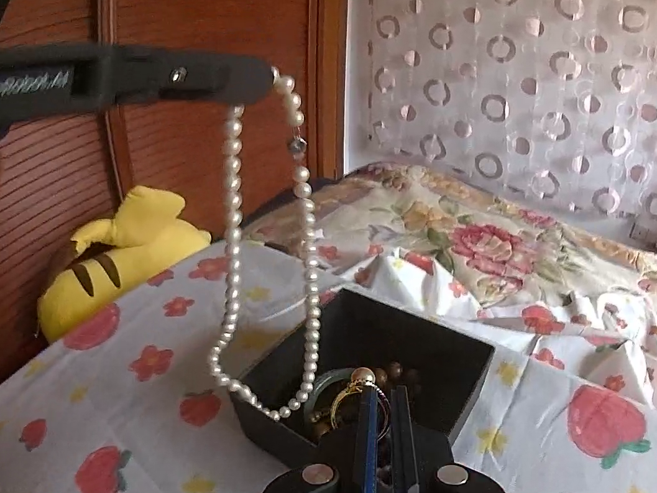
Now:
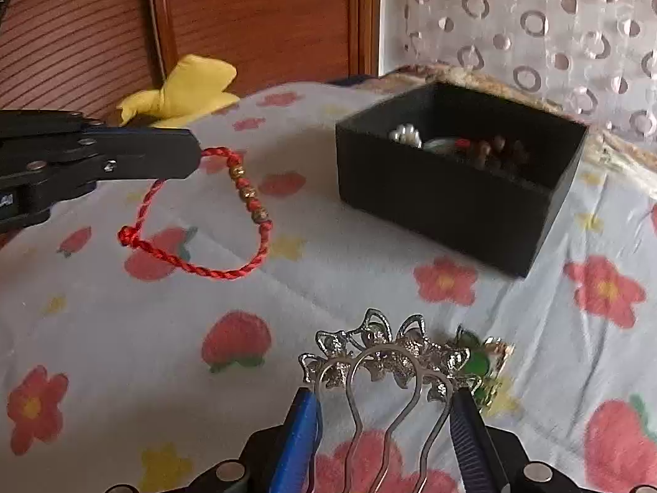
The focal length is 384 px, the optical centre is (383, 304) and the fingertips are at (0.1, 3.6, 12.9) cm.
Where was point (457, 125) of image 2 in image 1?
[360, 347]
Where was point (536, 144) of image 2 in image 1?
[435, 369]
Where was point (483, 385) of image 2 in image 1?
out of view
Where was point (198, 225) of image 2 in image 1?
[130, 448]
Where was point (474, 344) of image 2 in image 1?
out of view
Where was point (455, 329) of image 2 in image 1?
out of view
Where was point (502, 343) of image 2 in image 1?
out of view
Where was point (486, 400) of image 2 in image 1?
out of view
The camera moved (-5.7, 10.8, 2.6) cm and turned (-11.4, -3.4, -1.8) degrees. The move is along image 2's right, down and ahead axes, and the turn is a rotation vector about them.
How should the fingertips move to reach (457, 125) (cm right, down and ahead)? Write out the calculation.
Same point in image 1: (360, 347)
Lens distortion: too large to triangulate
Depth by eye: about 28.0 cm
Right of the camera: about 5.9 cm
Down from the camera: about -14.4 cm
Offset = (right, down, depth) - fingertips = (5.9, -14.4, 28.0) - (0.1, 3.6, 12.9) = (5.8, -18.0, 15.1) cm
If I closed now, would that point be between the fingertips? no
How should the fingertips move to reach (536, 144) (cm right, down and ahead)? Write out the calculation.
Same point in image 1: (435, 369)
Lens distortion: too large to triangulate
Depth by eye: about 25.1 cm
Right of the camera: about 11.4 cm
Down from the camera: about -11.9 cm
Offset = (right, down, depth) - fingertips = (11.4, -11.9, 25.1) - (0.1, 3.6, 12.9) = (11.3, -15.5, 12.2) cm
If I closed now, would that point be between the fingertips? no
